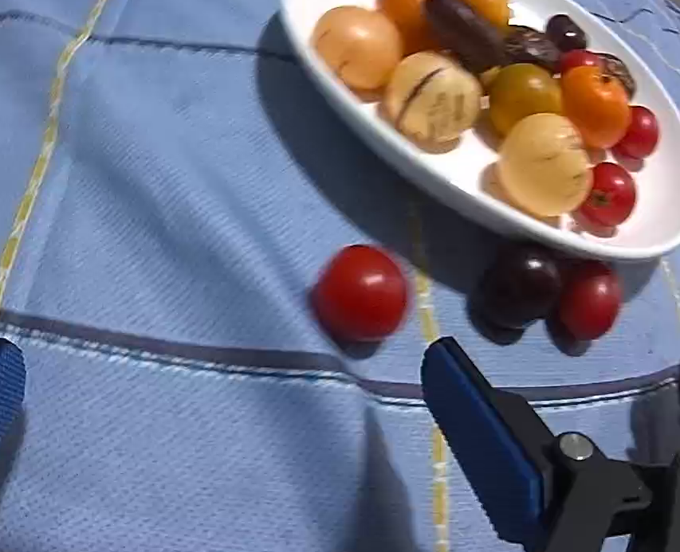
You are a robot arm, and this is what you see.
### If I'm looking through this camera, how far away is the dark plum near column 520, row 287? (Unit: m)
Looks like 0.162 m.

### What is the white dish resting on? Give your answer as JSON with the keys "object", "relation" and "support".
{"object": "white dish", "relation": "on", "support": "blue tablecloth"}

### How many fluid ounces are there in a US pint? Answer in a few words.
16 fluid ounces

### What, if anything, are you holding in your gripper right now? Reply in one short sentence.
I'm not holding anything; my gripper is open and empty.

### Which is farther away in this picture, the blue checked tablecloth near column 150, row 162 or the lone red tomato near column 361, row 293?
The farther one is the blue checked tablecloth.

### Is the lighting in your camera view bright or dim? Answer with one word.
Bright

